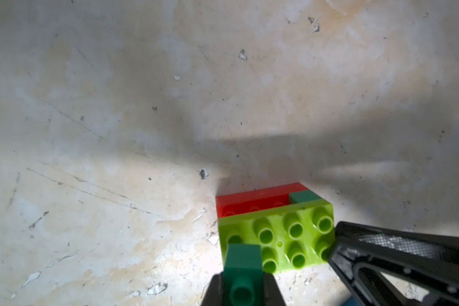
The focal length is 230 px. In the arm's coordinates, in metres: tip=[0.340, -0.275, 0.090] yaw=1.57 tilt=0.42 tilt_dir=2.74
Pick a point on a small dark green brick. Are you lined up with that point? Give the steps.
Small dark green brick: pixel (243, 258)
Going straight down, the gripper lands at: (237, 251)
Gap right in the image ≈ -0.002 m
Gap up in the image ≈ 0.013 m, after correcting for the viewing angle (in raw pixels, the point is below the landing spot)
Image right, in the arm's axes = (cos(yaw), sin(yaw)) = (cos(1.57), sin(1.57)) = (0.001, 1.000)
Image up, in the arm's axes = (-sin(yaw), cos(yaw)) = (-1.000, 0.001)
Move = gap right × image right + gap up × image up = -0.002 × (0.001, 1.000) + 0.013 × (-1.000, 0.001) = (-0.013, -0.002) m
Goal = tip + move = (0.340, -0.275) + (-0.013, -0.002) = (0.327, -0.277) m
Length of the move = √((-0.013)² + (-0.002)²) = 0.013 m
Lined up (within 0.02 m)? 0.013 < 0.02, so yes
